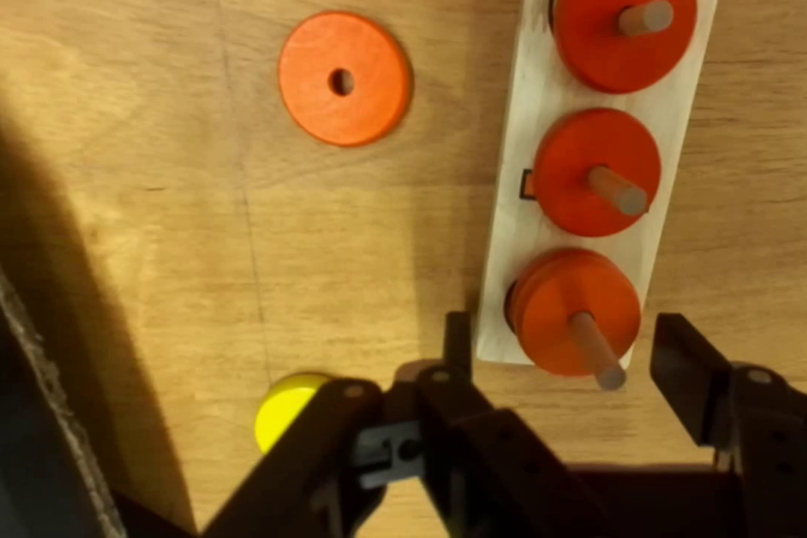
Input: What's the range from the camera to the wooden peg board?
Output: 160 millimetres
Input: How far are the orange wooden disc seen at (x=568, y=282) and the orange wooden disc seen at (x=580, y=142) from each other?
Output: 40 millimetres
